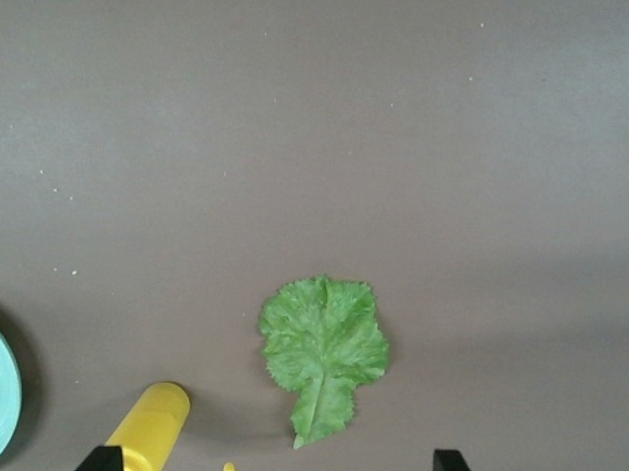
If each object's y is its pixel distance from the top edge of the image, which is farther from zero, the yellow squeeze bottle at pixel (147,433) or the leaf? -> The yellow squeeze bottle.
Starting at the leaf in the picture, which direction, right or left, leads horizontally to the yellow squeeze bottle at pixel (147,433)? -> Left.
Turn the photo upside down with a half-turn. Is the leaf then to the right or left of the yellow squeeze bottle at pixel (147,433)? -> Left.
